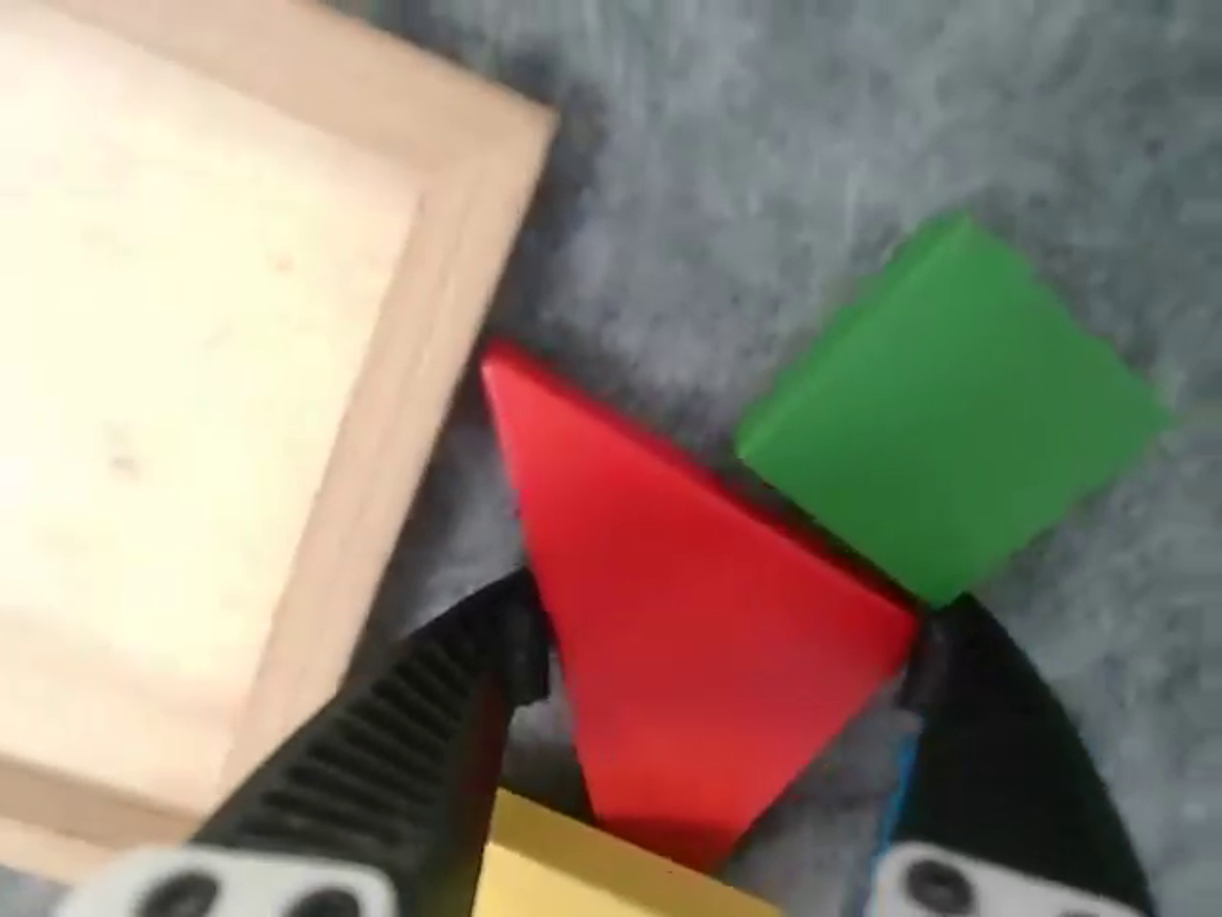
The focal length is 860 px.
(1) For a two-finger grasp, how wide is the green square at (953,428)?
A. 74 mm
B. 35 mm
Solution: B.
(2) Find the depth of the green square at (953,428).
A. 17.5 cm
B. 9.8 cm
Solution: B.
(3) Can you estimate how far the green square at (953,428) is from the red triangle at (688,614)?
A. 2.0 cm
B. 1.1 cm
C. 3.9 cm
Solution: C.
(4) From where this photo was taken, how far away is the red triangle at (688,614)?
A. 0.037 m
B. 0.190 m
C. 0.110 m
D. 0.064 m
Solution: C.
